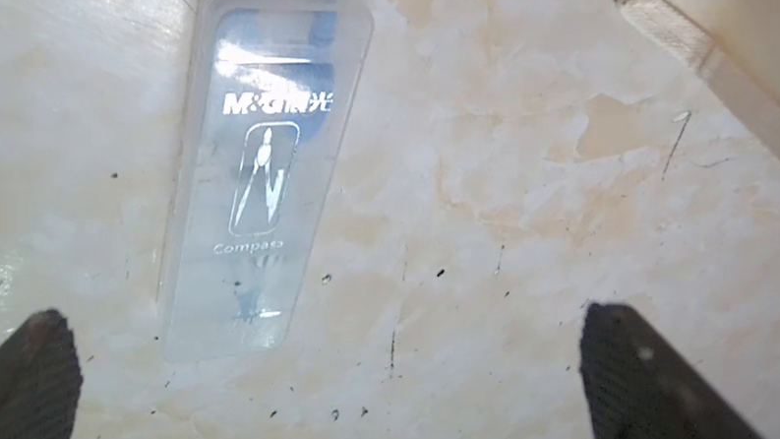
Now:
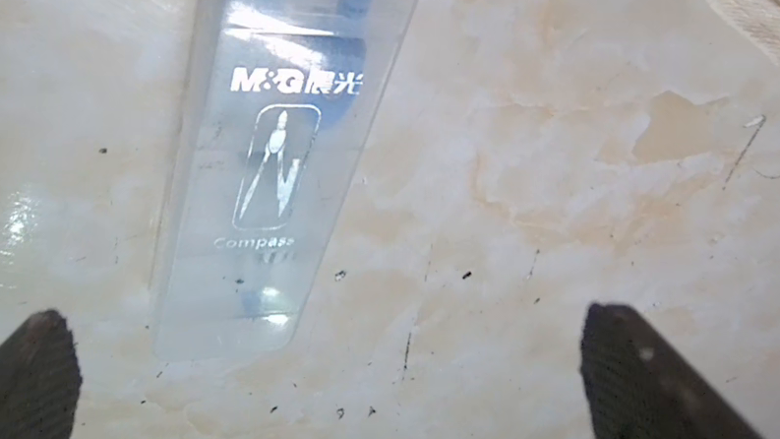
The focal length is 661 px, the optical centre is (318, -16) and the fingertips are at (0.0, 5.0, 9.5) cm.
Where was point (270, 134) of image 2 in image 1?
[257, 149]
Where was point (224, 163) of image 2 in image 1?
[220, 177]
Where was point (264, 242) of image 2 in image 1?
[257, 246]
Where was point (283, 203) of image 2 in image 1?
[272, 210]
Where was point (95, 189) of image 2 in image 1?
[108, 210]
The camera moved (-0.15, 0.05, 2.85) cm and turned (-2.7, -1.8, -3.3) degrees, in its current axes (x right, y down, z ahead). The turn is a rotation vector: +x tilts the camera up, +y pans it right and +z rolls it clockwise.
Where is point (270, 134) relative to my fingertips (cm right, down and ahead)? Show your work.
Same point in image 1: (257, 149)
Lens distortion: small, but non-square pixels can throw off triangulation
Estimated depth ≈ 14.6 cm
Right of the camera ≈ -1.1 cm
Down from the camera ≈ 3.1 cm
From the fingertips = (right, down, depth) − fingertips = (-1.1, 3.1, 14.6) − (0.0, 5.0, 9.5) = (-1.1, -1.9, 5.1) cm
Is that point where the fingertips would close? no
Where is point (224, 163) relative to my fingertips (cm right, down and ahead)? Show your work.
Same point in image 1: (220, 177)
Lens distortion: small, but non-square pixels can throw off triangulation
Estimated depth ≈ 14.5 cm
Right of the camera ≈ -2.1 cm
Down from the camera ≈ 3.7 cm
From the fingertips = (right, down, depth) − fingertips = (-2.1, 3.7, 14.5) − (0.0, 5.0, 9.5) = (-2.1, -1.3, 5.0) cm
Is that point where the fingertips would close? no
